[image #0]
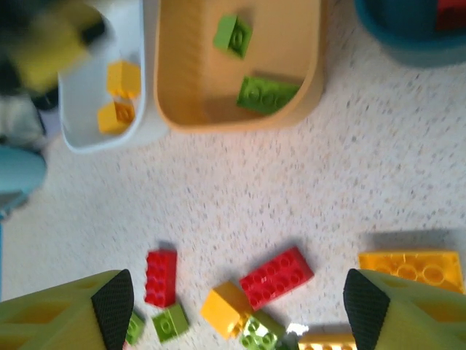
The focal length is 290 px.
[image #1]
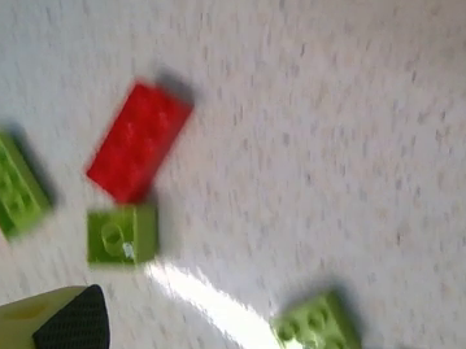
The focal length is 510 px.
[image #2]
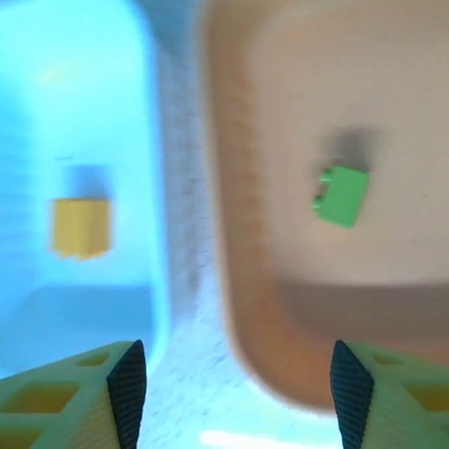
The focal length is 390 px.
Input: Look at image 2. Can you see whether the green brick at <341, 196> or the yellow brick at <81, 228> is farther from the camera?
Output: the yellow brick
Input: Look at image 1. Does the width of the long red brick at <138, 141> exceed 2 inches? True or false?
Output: false
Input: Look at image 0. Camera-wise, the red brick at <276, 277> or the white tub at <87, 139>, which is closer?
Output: the red brick
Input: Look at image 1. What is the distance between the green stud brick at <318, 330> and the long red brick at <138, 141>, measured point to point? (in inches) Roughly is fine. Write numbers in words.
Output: five inches
